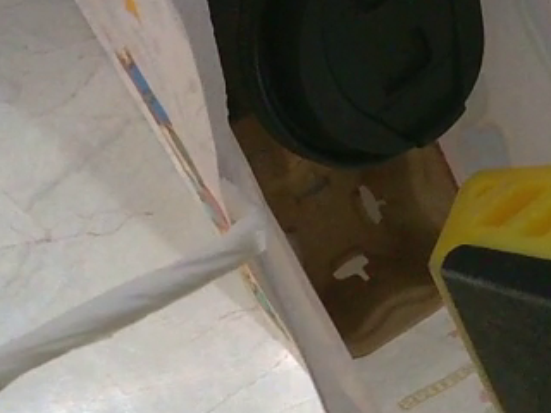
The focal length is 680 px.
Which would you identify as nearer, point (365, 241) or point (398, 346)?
point (398, 346)

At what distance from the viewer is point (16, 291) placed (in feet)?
1.07

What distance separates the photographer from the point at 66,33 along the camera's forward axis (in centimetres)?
32.1

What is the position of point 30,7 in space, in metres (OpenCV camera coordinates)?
(-0.114, -0.092, 0.315)

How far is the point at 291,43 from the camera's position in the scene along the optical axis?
0.20m

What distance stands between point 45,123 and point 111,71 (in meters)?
0.04

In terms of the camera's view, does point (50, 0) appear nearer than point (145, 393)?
Yes

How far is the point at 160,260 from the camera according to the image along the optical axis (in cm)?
34.3

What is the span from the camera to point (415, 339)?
31.1cm

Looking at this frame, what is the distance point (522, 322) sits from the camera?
0.233ft

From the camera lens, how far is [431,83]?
0.22m

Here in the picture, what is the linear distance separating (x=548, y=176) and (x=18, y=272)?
28.6 cm

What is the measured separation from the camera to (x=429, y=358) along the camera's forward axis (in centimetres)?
28.5

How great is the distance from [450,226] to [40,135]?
26.5 centimetres

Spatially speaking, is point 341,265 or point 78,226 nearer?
point 78,226

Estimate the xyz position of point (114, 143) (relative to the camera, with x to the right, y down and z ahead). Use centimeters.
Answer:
(-7.8, -3.0, 33.1)

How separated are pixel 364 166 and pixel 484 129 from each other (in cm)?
8.8

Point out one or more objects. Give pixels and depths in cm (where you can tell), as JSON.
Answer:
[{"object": "wall", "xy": [150, 59]}, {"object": "coffee", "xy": [364, 14], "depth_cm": 20.2}]
